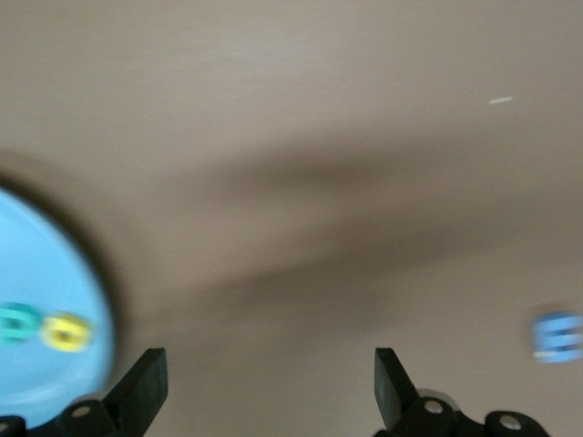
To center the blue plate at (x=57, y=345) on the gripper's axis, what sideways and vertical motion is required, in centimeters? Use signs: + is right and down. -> (-15, 3)
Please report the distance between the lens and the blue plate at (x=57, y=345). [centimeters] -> 24
